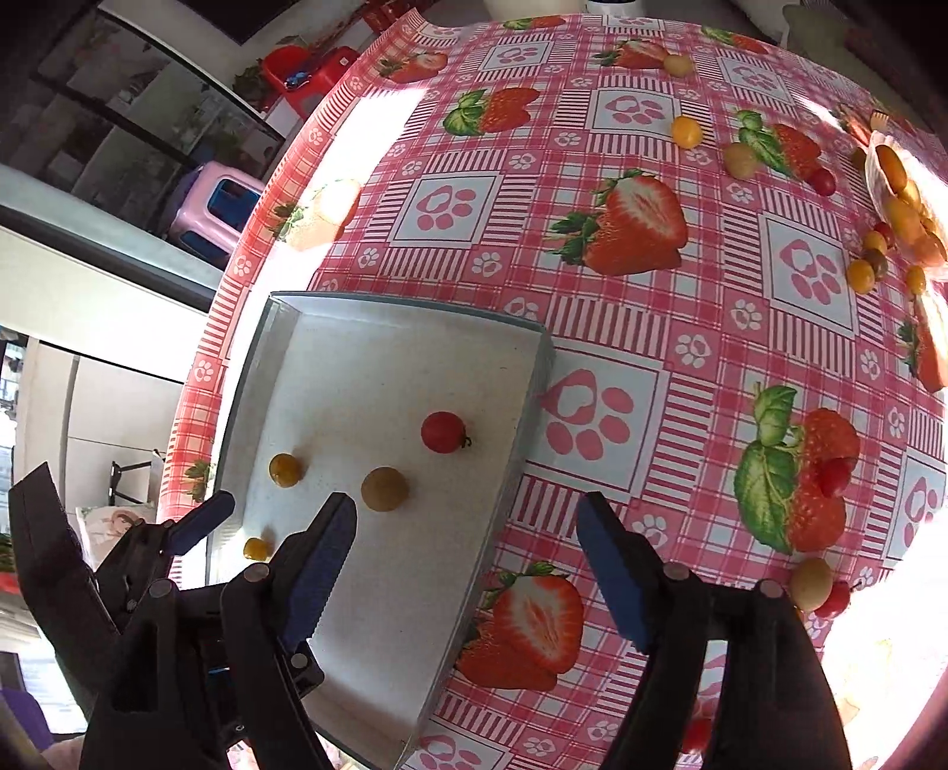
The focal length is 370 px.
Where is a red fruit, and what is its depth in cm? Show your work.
Location: (442, 429)
Endpoints: (422, 440), (464, 424)
Size in the image = sqrt((464 - 422)^2 + (440 - 424)^2) = 45 px
Actual size: about 2.3 cm
Depth = focal length * actual size / size in the image = 370 * 2.3 / 45 = 18.9 cm
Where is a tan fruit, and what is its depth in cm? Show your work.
Location: (383, 487)
Endpoints: (368, 474), (399, 505)
Size in the image = sqrt((399 - 368)^2 + (505 - 474)^2) = 44 px
Actual size: about 2.3 cm
Depth = focal length * actual size / size in the image = 370 * 2.3 / 44 = 19.3 cm
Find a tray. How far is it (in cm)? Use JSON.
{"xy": [340, 383], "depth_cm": 23.5}
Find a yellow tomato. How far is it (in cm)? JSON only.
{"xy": [686, 129], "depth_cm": 15.8}
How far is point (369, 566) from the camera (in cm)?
20.2
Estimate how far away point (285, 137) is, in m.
1.444
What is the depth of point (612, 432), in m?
0.170
